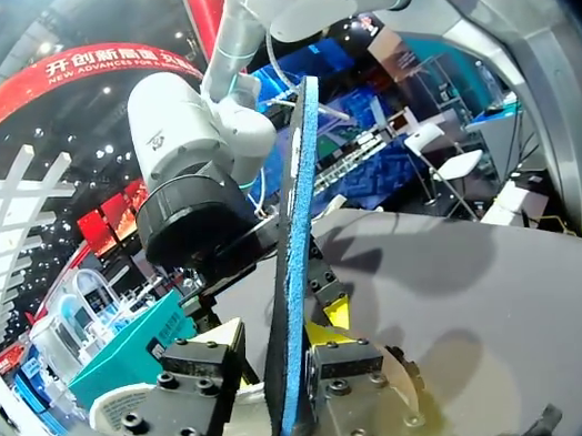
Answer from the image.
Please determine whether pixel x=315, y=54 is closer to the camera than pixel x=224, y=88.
No

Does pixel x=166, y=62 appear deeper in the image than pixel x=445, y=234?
Yes

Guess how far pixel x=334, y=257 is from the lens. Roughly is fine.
Approximately 20 in.

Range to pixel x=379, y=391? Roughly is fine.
The depth is 2 in.

